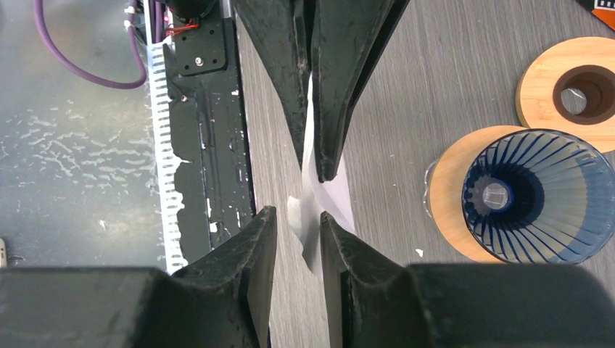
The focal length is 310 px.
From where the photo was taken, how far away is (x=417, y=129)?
0.37 meters

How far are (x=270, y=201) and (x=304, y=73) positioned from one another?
0.32m

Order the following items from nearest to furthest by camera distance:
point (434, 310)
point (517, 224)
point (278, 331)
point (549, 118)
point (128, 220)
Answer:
point (434, 310)
point (517, 224)
point (549, 118)
point (278, 331)
point (128, 220)

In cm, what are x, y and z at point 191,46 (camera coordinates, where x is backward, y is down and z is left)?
(-41.6, -17.5, 15.0)

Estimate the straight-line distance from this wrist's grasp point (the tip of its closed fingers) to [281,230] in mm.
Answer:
249

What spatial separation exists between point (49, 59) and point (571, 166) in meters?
0.64

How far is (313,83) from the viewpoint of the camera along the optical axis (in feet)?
0.28

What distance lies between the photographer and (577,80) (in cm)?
32.5

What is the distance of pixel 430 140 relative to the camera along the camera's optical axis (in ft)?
1.19

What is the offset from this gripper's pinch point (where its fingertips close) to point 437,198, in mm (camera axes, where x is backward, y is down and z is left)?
(-121, 0, -119)

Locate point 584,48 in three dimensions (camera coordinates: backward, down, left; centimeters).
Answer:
(-31.4, -13.1, -28.5)

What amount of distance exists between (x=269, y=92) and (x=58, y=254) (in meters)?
0.39

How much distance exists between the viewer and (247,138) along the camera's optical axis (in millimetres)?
408

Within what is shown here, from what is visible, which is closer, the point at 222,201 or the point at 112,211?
the point at 222,201

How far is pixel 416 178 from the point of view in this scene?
0.36 m

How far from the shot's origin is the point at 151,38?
17.14 inches

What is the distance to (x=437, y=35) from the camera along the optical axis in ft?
1.20

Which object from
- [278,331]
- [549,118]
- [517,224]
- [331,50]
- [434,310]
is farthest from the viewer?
[278,331]

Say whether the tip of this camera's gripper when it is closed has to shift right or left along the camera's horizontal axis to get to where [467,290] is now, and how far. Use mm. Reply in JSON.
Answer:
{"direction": "right", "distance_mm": 20}

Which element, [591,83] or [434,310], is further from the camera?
[591,83]

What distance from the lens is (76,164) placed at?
0.45m

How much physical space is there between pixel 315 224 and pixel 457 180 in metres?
0.18

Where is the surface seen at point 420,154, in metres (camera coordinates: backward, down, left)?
(-0.365, -0.028, -0.136)

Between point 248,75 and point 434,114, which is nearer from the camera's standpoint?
point 434,114

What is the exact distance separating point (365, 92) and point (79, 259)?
456mm

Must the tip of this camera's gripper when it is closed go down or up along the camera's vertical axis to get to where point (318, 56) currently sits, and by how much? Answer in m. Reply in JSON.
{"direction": "up", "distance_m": 0.049}

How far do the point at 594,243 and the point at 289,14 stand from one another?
0.813 ft
